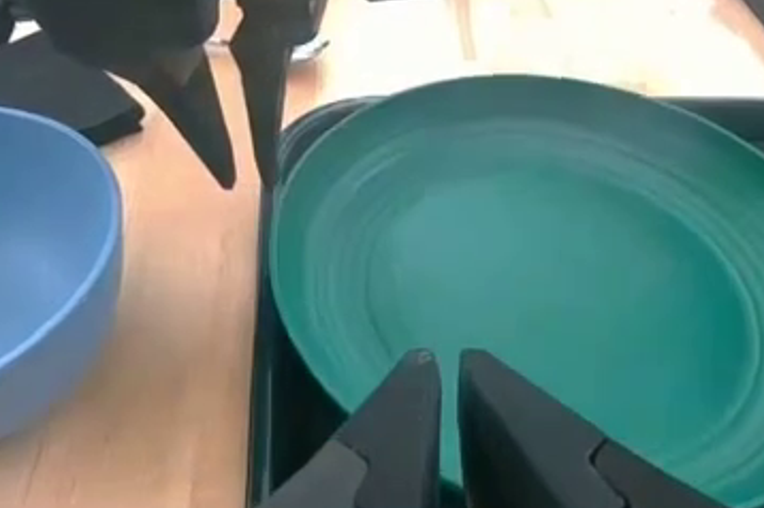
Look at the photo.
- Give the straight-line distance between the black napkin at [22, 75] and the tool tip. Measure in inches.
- Estimated at 15.3 in.
